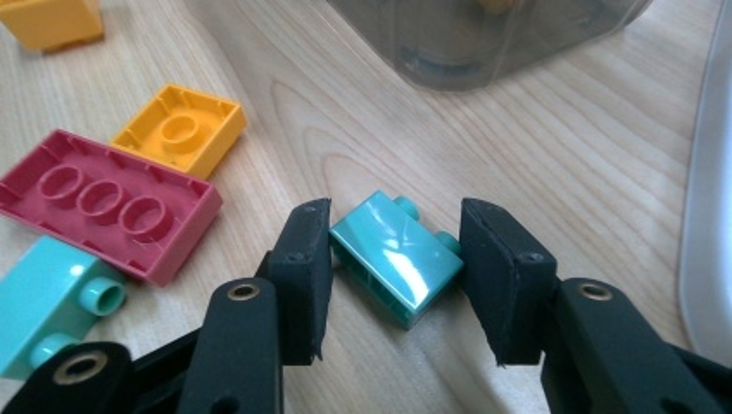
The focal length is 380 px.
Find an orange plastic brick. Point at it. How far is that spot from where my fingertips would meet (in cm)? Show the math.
Where the fingertips would meet: at (394, 228), depth ≈ 11.2 cm
Orange plastic brick: at (183, 130), depth ≈ 13.3 cm
Forward = object depth - fingertip depth = 13.3 - 11.2 = 2.1 cm
Right of the fingertips ≈ -7.3 cm
Down from the fingertips ≈ -3.4 cm
Straight-line distance = √(forward² + right² + down²) = √(2.1² + (-7.3)² + (-3.4)²) = 8.3 cm
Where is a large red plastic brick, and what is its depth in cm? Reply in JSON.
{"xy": [119, 206], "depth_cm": 11.2}
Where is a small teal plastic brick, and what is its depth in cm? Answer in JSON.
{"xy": [63, 288], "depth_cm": 9.3}
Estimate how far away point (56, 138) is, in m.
0.122
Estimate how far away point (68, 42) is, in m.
0.166
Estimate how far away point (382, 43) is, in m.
0.152
